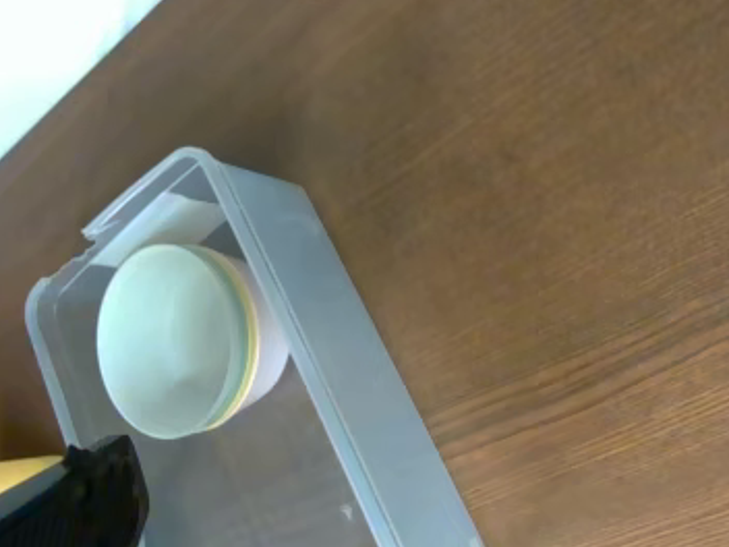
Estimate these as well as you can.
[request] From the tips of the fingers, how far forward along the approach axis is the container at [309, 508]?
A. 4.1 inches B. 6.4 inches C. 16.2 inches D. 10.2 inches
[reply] D
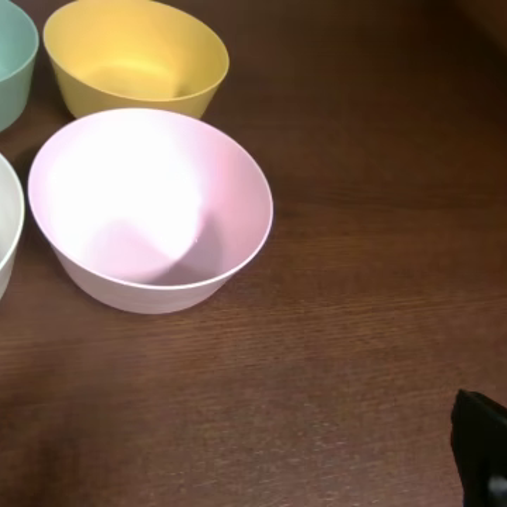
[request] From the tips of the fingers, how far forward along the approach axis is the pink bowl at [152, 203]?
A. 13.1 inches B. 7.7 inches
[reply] B
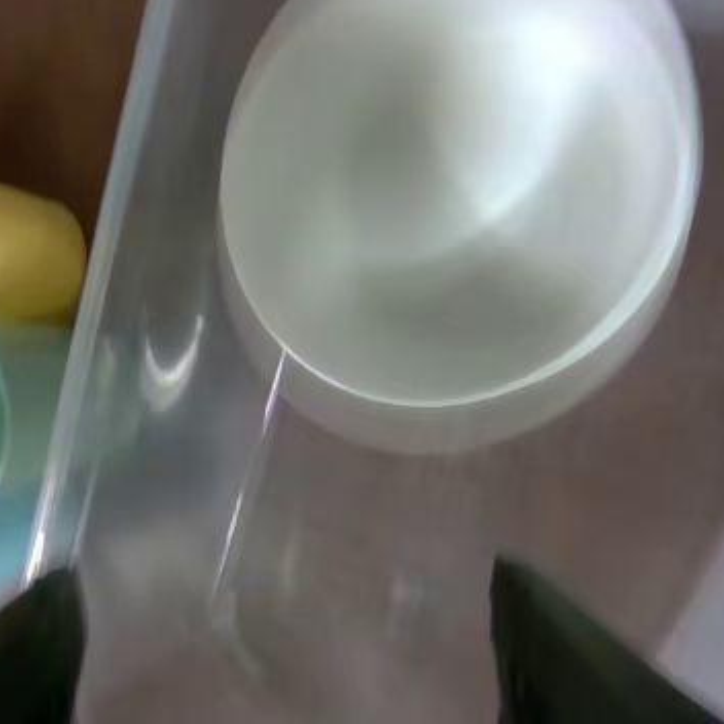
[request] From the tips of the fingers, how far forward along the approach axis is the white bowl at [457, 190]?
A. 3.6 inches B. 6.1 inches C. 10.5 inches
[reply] B
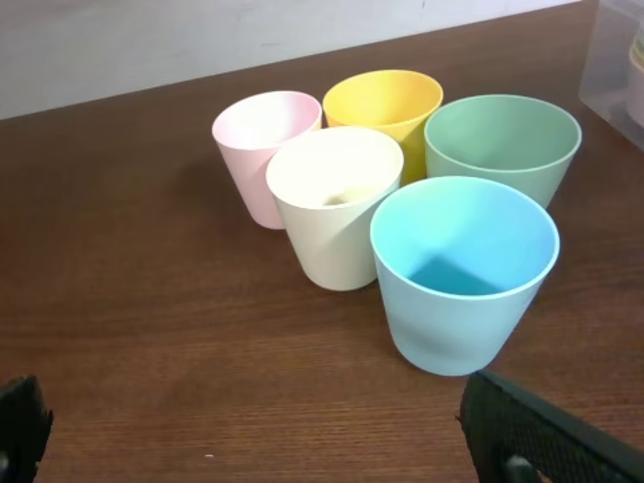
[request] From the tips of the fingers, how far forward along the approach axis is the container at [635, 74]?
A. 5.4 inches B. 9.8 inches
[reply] B
